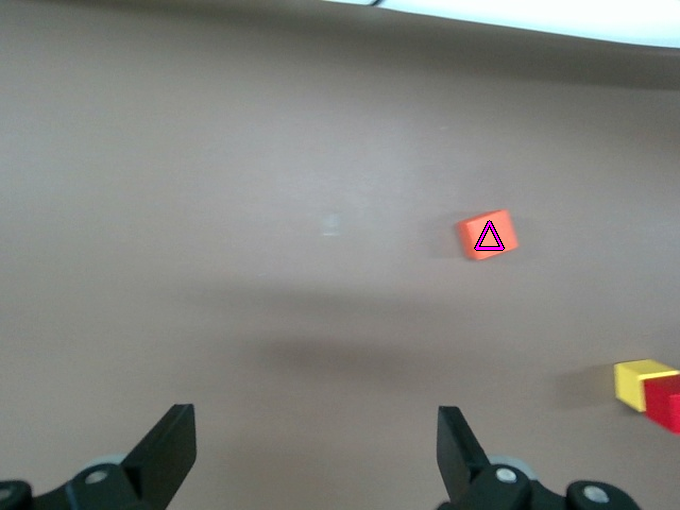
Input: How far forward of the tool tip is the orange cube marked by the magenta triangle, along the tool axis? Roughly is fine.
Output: Roughly 34 centimeters.
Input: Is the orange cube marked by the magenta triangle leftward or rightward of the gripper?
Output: Right.
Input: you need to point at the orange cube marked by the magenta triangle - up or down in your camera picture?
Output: Up.
